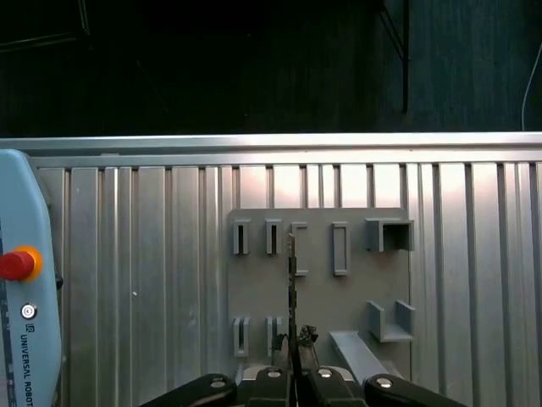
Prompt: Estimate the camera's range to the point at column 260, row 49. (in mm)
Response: 1210

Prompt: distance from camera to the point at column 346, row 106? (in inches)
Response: 47.5

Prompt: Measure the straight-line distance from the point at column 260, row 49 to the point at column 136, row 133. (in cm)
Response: 53.7

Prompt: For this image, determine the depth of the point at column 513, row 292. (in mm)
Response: 391

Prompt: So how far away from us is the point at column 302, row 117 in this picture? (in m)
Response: 1.200

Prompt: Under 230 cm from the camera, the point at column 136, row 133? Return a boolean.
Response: true

